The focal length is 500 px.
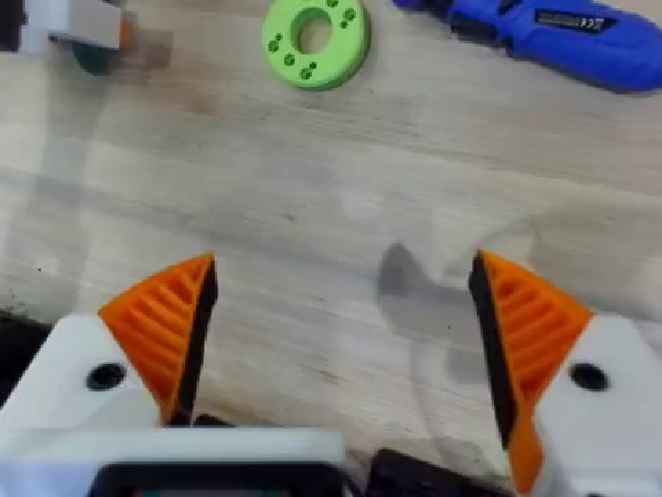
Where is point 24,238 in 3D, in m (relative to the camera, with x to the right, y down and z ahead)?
(-0.326, -0.011, 0.538)

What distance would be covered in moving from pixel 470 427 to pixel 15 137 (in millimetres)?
533

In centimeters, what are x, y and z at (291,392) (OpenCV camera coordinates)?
(-3.5, 12.9, 45.1)

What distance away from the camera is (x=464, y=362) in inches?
15.91

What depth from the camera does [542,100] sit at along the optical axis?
1.242ft

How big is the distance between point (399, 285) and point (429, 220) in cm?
5.9

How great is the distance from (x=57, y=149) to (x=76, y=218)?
7.5 centimetres

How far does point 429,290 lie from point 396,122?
0.461 feet

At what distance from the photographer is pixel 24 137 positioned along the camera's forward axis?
0.53 m

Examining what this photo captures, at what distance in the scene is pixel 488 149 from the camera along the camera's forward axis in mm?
392

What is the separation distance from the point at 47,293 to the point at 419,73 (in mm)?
433

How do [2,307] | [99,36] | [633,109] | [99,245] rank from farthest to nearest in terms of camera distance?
[2,307] > [99,245] > [99,36] > [633,109]

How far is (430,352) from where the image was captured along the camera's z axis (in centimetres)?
41.2

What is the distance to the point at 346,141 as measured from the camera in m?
0.43

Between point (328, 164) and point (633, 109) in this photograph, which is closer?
point (633, 109)

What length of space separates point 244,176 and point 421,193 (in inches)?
6.31

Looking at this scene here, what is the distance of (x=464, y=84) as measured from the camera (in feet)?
1.30

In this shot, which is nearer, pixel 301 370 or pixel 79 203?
pixel 301 370

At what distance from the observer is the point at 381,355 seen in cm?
42.5

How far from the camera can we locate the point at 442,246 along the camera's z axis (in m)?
0.41

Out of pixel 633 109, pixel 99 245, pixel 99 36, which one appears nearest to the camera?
pixel 633 109

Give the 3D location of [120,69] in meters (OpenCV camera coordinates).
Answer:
(-0.206, -0.175, 0.492)

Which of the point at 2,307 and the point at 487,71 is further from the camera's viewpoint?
the point at 2,307
